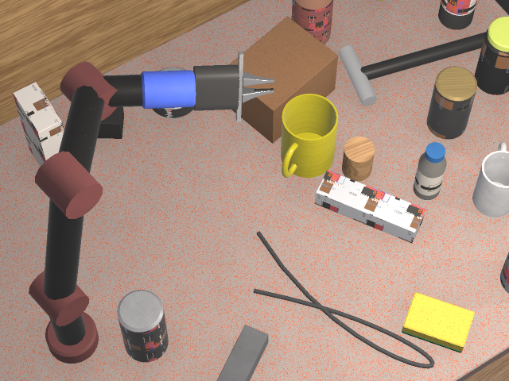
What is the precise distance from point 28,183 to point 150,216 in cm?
20.9

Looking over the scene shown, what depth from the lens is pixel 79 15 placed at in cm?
220.8

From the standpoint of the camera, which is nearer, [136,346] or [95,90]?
[95,90]

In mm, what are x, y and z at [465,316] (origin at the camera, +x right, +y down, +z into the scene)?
(316, 189, 1869)

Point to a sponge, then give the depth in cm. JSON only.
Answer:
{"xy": [437, 322], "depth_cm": 186.4}

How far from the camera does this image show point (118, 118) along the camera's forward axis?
79.47 inches

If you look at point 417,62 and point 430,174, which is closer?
point 430,174

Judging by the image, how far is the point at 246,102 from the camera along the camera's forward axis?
2019 mm

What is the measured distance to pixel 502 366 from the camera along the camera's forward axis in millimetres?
2790

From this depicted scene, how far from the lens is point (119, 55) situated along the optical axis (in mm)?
2372

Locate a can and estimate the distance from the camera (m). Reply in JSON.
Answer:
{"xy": [451, 102], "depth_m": 1.958}

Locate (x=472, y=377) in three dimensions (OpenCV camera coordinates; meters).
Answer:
(0.486, 0.417, 2.777)

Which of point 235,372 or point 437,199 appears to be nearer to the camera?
point 235,372

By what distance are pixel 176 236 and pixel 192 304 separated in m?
0.12

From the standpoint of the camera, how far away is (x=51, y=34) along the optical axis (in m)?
2.21

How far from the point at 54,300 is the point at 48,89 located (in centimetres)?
71.6

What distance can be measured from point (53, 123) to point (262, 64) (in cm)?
35.8

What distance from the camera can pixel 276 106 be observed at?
1968 millimetres

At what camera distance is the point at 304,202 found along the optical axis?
199.6 centimetres
